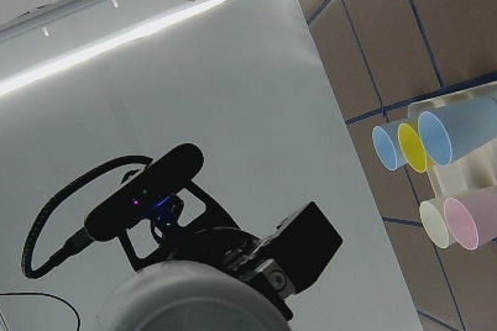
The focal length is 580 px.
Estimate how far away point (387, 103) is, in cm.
105.5
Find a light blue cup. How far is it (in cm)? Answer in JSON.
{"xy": [455, 129], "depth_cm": 72.0}
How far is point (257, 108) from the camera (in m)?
2.499
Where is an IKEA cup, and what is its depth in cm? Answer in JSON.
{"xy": [411, 143], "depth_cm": 84.0}
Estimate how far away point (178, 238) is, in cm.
35.2
